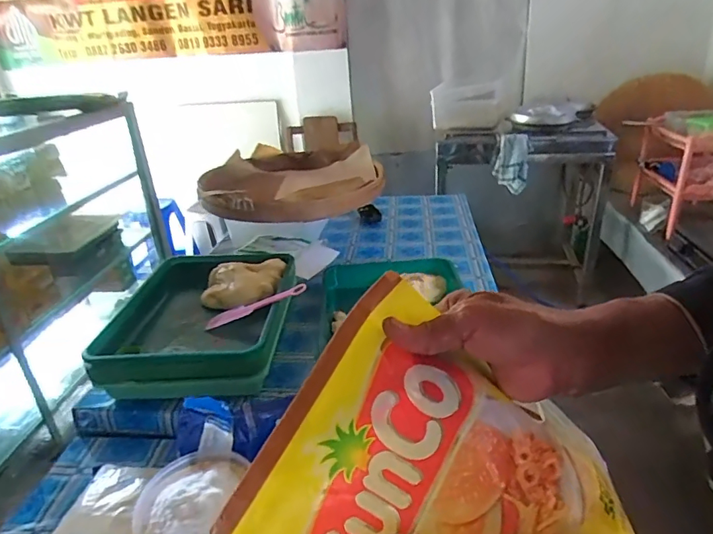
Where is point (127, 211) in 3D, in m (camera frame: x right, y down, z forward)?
(-0.826, -0.199, 1.724)

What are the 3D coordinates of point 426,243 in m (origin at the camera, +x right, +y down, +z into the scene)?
(0.174, -0.059, 1.194)

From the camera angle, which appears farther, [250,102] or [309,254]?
[250,102]

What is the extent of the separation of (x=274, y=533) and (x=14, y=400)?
1606mm

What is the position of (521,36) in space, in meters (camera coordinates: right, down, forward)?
(0.721, -1.008, 2.091)

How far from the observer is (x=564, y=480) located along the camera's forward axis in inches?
12.50

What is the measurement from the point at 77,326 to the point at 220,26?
1763 mm

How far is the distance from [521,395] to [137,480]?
516 mm

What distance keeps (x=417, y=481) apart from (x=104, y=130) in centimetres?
165.4

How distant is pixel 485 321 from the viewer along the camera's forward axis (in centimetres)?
29.4

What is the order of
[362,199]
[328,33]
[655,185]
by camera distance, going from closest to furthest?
[362,199] < [655,185] < [328,33]

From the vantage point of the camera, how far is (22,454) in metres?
1.223

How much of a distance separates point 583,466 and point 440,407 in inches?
4.61

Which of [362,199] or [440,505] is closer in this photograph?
[440,505]

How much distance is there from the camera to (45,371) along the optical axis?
171.5 centimetres

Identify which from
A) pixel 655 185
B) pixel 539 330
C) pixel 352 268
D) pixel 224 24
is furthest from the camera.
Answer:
pixel 224 24

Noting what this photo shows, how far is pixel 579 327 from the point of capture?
0.952 ft

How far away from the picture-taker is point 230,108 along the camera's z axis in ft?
8.744

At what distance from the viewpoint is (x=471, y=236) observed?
3.907 ft

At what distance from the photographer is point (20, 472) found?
119.6 centimetres

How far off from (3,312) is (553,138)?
71.12 inches

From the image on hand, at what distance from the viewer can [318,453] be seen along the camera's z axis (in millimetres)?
286

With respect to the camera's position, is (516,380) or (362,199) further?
(362,199)
